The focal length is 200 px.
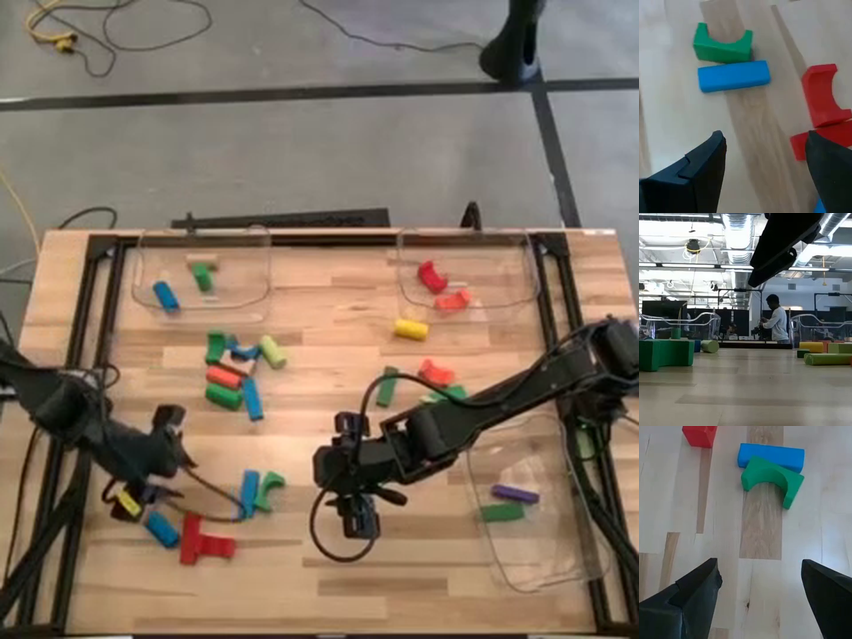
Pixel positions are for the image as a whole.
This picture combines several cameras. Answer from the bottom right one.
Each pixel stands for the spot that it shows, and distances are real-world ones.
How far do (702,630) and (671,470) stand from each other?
222mm

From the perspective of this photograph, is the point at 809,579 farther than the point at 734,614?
No

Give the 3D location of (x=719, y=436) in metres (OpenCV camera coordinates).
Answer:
(-0.034, -0.126, 0.253)

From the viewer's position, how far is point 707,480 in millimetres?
240

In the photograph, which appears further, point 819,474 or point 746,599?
point 819,474

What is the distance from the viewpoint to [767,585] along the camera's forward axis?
20.6cm

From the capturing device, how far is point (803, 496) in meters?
0.225

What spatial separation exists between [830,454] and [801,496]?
6.5cm

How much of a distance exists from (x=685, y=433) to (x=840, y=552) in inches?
8.81

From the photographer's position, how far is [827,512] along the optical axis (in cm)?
21.8

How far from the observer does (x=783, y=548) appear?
0.213 m

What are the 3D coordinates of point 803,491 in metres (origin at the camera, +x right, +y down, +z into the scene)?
(0.067, -0.048, 0.226)

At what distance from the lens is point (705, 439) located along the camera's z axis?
23.5cm

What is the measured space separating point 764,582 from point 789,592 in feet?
0.089

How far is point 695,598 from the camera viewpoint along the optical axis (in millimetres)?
68

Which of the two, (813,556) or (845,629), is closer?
(845,629)

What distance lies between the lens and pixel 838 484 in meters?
0.224
